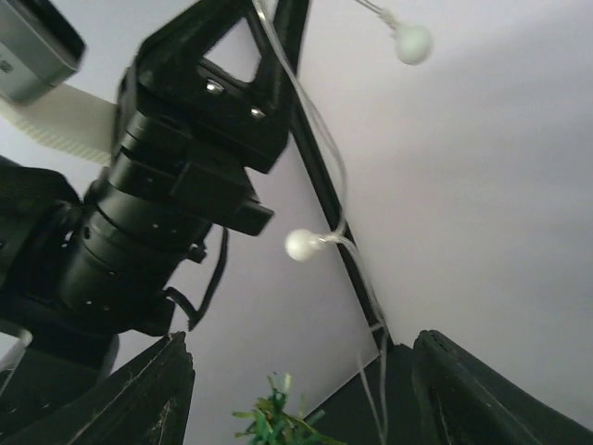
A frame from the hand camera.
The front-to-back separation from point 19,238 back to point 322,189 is 0.551 m.
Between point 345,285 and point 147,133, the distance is 0.715 m.
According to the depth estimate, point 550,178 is 0.351 m from the camera.
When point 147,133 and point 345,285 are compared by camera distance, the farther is point 345,285.
